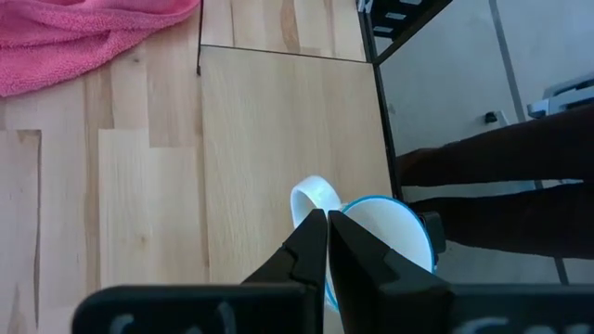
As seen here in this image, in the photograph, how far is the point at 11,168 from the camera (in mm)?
256

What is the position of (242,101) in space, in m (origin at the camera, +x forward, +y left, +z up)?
(0.295, 0.056, 0.067)

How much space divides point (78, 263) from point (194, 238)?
97 mm

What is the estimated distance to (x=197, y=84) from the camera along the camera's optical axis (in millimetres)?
326

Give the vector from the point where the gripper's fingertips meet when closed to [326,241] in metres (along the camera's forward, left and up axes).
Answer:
(-0.030, 0.003, 0.000)

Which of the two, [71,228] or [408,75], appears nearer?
[71,228]

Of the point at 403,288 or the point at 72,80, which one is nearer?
the point at 403,288

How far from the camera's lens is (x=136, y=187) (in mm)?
287

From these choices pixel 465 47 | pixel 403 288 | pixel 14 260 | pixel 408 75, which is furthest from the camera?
pixel 465 47

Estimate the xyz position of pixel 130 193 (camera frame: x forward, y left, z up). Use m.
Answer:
(0.284, 0.161, -0.022)

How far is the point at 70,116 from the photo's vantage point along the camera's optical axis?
0.28 metres

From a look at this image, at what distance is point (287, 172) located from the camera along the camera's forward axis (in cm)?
29.7

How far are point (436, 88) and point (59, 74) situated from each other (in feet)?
5.24

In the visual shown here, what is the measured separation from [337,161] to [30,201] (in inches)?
11.07

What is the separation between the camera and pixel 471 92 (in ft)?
5.32

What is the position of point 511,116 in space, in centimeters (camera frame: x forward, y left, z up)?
(170.1, -121.3, 30.5)

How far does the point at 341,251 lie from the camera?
0.267ft

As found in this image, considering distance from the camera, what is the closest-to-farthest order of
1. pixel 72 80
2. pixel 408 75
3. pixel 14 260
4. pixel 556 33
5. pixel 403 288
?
1. pixel 403 288
2. pixel 14 260
3. pixel 72 80
4. pixel 408 75
5. pixel 556 33

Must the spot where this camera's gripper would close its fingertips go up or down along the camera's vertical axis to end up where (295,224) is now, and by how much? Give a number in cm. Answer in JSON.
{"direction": "down", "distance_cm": 2.8}

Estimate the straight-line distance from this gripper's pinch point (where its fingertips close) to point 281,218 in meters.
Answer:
0.18

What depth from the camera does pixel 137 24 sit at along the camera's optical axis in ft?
0.97

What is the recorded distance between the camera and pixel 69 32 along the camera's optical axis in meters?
0.27

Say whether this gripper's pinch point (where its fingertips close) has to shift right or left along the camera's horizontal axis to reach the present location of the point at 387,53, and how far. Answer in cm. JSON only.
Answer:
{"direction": "right", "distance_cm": 8.7}

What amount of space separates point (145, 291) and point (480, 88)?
1.97 metres

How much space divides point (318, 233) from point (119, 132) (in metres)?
0.28

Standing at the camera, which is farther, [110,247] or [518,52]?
[518,52]

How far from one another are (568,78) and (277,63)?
2500 millimetres
